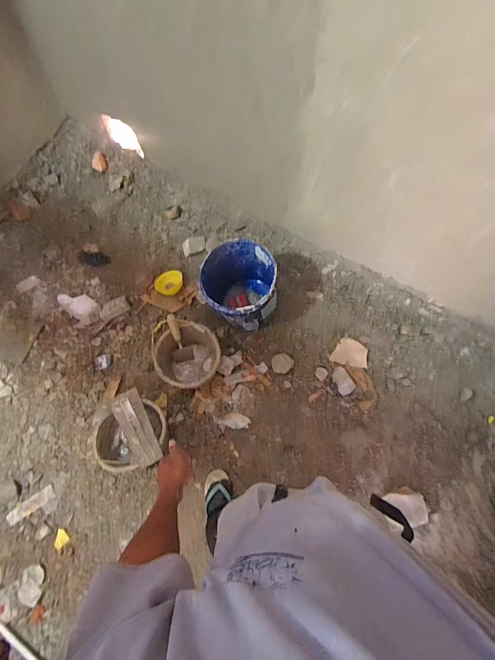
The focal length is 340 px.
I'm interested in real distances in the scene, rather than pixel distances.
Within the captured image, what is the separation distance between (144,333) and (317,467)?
36.27 inches

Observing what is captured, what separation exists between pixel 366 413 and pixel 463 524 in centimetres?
47.5

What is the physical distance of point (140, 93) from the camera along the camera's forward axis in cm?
153.4

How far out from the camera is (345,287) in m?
1.581

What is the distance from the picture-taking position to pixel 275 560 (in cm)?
29.2

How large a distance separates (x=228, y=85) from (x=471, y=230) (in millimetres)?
979

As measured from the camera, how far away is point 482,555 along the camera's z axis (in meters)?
1.132

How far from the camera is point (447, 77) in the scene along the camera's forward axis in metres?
0.820

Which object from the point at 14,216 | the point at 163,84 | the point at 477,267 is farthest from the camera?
the point at 14,216

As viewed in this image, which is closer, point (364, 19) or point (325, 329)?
point (364, 19)

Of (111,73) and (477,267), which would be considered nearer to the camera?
(477,267)

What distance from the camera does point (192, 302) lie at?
1.588 meters

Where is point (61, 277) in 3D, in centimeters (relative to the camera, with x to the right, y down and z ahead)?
(-89.6, -25.2, 162.9)

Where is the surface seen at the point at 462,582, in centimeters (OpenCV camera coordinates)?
(70.3, 82.7, 110.8)

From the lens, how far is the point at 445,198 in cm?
108.4

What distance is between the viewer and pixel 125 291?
1.611 meters

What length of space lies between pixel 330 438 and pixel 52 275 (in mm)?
1466

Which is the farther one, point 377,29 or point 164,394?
point 164,394

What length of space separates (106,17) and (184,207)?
30.02 inches

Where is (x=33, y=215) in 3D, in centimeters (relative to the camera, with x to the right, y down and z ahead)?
(-107.7, -57.3, 170.2)

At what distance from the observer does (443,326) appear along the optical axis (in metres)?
1.441

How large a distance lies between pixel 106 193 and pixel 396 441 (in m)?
1.795

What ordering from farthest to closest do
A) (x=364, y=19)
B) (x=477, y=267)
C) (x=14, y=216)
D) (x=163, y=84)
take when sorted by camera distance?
1. (x=14, y=216)
2. (x=163, y=84)
3. (x=477, y=267)
4. (x=364, y=19)
